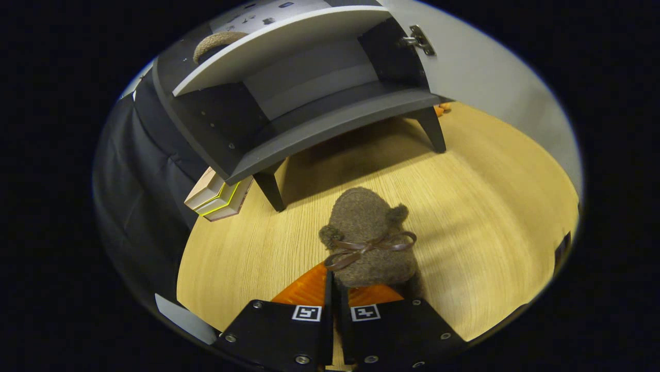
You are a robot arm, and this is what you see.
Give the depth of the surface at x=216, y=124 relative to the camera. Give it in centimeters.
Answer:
The depth is 19.0cm.
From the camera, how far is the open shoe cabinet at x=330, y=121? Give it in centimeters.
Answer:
Looks like 19.2cm.
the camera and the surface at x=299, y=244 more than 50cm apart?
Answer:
No
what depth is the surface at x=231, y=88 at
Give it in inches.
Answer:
About 9.3in from the camera.
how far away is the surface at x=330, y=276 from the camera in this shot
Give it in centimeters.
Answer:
Somewhere near 11.0cm.
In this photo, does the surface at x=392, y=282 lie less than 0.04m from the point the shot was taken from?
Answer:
No
